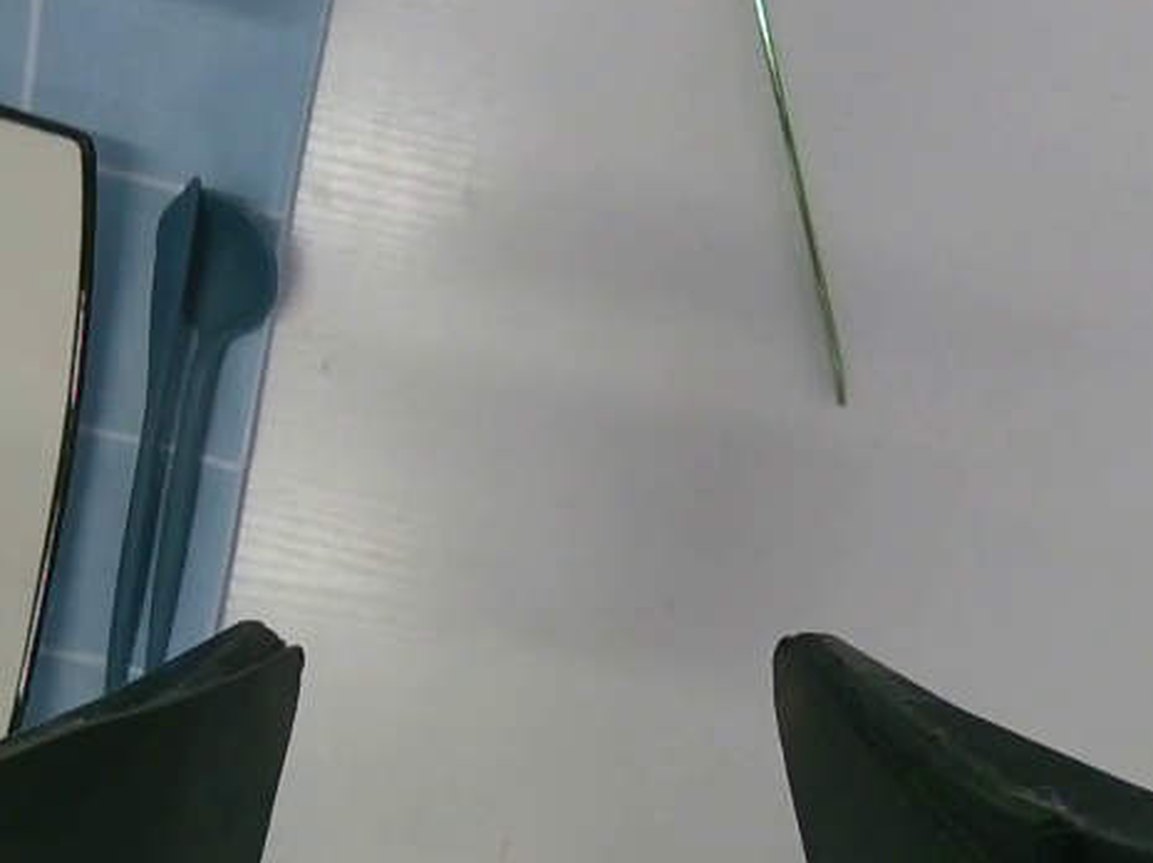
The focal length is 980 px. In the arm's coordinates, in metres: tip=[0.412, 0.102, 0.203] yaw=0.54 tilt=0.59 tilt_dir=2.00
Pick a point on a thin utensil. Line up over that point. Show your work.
Thin utensil: pixel (794, 169)
Where the gripper would land: (500, 421)
Error right in the image: about 0.094 m
Error up in the image: about 0.081 m
Image right, in the arm's axes = (cos(yaw), sin(yaw)) = (cos(0.54), sin(0.54)) = (0.858, 0.514)
Image up, in the arm's axes = (-sin(yaw), cos(yaw)) = (-0.514, 0.858)
Move = error right * image right + error up * image up = 0.094 * (0.858, 0.514) + 0.081 * (-0.514, 0.858) = (0.039, 0.118) m
New position = tip + move = (0.412, 0.102) + (0.039, 0.118) = (0.451, 0.220) m
Distance to move = sqrt(0.039^2 + 0.118^2) = 0.124 m
Lined up before moving (within 0.02 m)? 0.124 >= 0.02, so no
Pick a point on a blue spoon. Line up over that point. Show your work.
Blue spoon: pixel (234, 291)
Where the gripper would land: (500, 421)
Error right in the image: about -0.081 m
Error up in the image: about 0.044 m
Image right, in the arm's axes = (cos(yaw), sin(yaw)) = (cos(0.54), sin(0.54)) = (0.858, 0.514)
Image up, in the arm's axes = (-sin(yaw), cos(yaw)) = (-0.514, 0.858)
Move = error right * image right + error up * image up = -0.081 * (0.858, 0.514) + 0.044 * (-0.514, 0.858) = (-0.092, -0.004) m
New position = tip + move = (0.412, 0.102) + (-0.092, -0.004) = (0.320, 0.098) m
Distance to move = sqrt((-0.092)^2 + (-0.004)^2) = 0.092 m
Lined up before moving (within 0.02 m)? 0.092 >= 0.02, so no
